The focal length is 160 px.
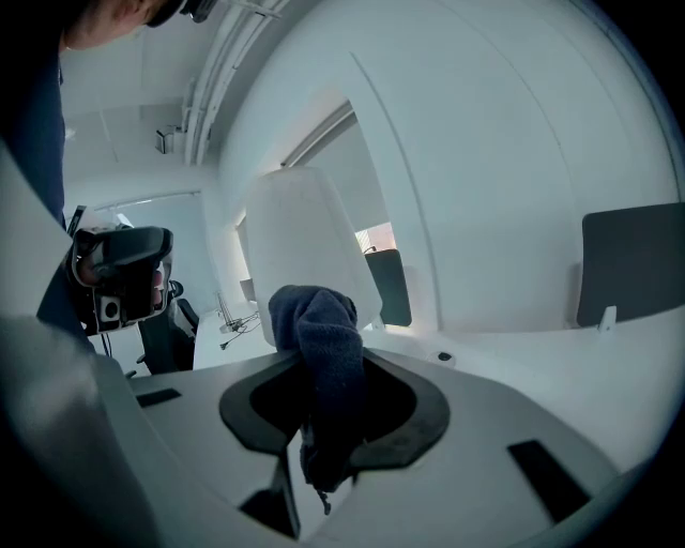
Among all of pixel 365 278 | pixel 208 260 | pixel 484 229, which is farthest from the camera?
pixel 208 260

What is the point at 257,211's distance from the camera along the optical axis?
0.498 feet

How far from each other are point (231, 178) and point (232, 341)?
1.614 metres

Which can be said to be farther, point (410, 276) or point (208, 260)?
point (208, 260)

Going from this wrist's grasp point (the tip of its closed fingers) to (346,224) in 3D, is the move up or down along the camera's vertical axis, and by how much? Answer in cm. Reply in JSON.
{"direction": "up", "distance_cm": 10.5}

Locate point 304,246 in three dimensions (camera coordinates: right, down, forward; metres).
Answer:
(-0.037, -0.024, 0.151)

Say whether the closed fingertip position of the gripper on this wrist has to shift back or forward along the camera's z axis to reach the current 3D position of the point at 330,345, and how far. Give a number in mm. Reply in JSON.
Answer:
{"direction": "back", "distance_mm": 30}

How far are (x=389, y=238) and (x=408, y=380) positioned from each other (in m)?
0.918

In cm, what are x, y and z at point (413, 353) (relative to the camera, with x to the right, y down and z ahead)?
(18.1, 20.9, 36.8)

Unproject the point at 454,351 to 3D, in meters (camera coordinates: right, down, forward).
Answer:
(0.273, 0.196, 0.327)

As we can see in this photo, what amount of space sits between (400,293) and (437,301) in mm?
123

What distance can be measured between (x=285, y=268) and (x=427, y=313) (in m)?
0.480

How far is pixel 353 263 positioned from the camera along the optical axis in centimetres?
17.0

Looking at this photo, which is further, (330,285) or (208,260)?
(208,260)

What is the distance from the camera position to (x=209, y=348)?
2.064 ft

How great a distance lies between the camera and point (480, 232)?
0.342 metres

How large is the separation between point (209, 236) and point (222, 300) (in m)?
1.433

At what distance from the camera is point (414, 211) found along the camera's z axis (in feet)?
1.407

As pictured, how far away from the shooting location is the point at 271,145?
794 millimetres

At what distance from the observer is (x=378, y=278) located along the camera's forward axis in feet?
1.614

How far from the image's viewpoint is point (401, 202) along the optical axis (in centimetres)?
44.6

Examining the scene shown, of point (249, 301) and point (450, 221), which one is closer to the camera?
point (450, 221)

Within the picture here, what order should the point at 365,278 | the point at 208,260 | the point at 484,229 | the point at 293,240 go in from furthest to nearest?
the point at 208,260 → the point at 484,229 → the point at 365,278 → the point at 293,240

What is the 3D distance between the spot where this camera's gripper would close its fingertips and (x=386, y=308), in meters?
0.423

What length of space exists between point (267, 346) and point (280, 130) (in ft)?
3.668

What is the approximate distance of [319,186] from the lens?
156 mm

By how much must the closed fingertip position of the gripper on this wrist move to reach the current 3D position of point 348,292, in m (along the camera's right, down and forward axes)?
(0.013, -0.032, 0.056)
